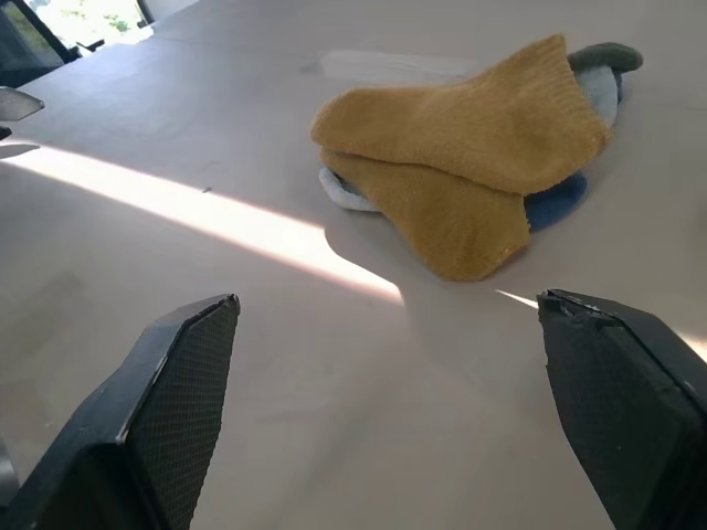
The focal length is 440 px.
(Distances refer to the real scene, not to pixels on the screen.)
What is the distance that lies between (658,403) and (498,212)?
6.04 inches

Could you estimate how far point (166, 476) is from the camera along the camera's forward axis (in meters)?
0.063

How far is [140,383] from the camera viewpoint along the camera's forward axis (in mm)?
63

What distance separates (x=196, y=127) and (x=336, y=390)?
1.097ft

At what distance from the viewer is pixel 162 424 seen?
0.063 meters

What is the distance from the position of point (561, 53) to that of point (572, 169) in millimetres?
73

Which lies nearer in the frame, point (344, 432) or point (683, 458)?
point (683, 458)

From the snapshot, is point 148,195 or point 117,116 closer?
point 148,195

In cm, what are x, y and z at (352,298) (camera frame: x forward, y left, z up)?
(22.4, -0.3, -1.8)

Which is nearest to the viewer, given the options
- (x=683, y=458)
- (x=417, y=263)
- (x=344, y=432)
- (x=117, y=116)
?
(x=683, y=458)

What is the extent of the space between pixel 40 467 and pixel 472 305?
0.174m

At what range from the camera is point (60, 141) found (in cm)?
47.8

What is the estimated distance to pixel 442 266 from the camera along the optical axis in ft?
0.690

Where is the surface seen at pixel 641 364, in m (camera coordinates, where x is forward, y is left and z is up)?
(0.065, -0.044, -0.015)

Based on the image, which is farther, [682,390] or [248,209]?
[248,209]

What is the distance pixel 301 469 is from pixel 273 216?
0.175 meters

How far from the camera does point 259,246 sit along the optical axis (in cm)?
27.5

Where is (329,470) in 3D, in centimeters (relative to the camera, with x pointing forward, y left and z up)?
(15.6, 0.7, -7.5)

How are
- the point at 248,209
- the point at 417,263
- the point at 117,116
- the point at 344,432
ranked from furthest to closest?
the point at 117,116 → the point at 248,209 → the point at 417,263 → the point at 344,432

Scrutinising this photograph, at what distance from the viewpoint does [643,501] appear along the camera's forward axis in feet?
0.208

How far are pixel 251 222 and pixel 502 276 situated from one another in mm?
168

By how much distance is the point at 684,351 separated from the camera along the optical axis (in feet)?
0.217

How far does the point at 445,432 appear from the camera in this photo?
157 millimetres
